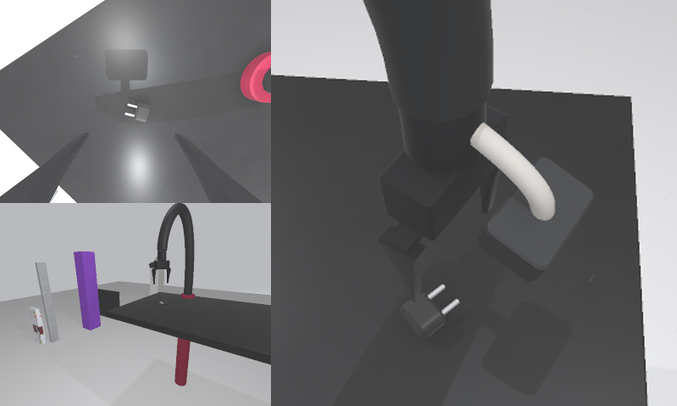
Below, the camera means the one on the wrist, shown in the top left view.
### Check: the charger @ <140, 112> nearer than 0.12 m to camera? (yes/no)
No

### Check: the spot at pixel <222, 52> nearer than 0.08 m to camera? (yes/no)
No

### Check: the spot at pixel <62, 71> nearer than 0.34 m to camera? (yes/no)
Yes

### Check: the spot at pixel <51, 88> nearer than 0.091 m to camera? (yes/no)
No

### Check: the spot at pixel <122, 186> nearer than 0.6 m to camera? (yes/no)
Yes

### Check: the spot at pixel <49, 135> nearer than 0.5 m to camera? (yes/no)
Yes

